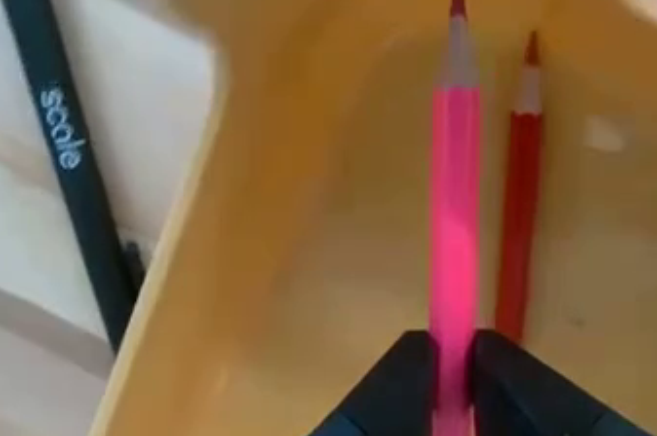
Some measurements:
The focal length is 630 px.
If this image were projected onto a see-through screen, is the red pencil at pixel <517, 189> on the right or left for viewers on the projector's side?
right
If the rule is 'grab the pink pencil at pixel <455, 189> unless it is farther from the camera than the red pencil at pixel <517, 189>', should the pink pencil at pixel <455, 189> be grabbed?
yes
